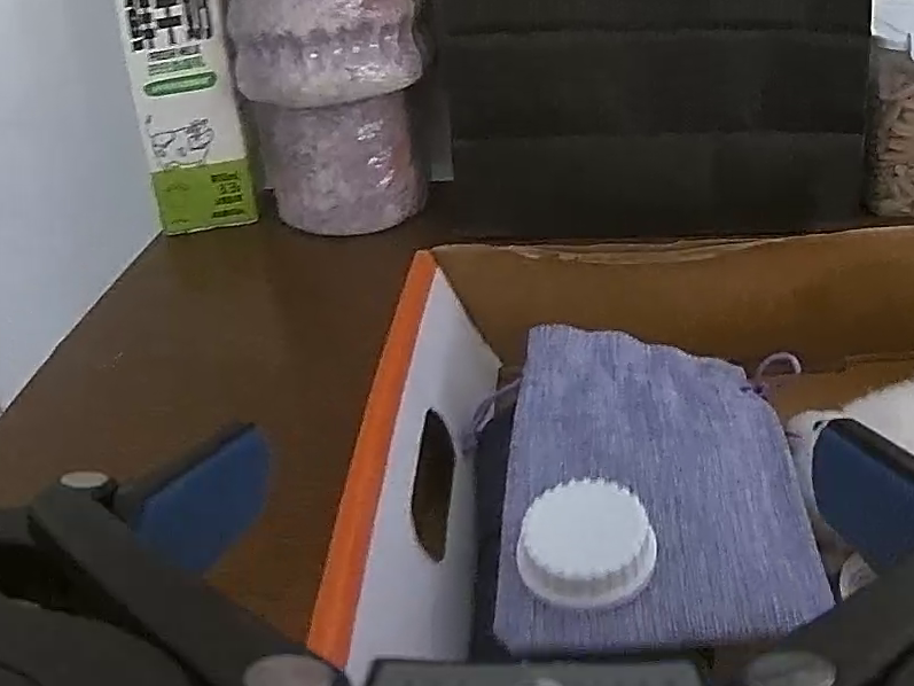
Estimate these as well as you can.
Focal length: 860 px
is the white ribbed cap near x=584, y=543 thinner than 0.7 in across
No

